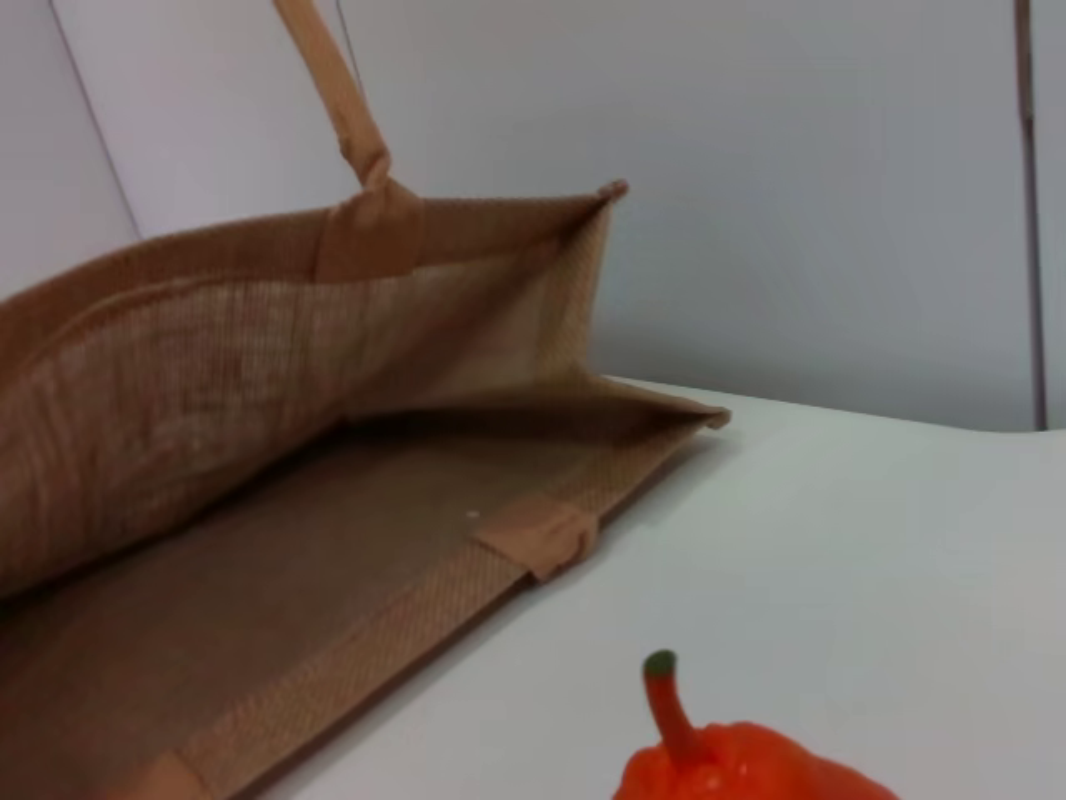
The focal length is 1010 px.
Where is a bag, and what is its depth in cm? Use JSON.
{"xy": [302, 437], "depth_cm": 49.0}
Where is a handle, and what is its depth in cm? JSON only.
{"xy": [363, 149], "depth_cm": 36.8}
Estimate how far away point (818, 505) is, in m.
0.363
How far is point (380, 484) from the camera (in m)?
0.470
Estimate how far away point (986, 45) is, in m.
0.343
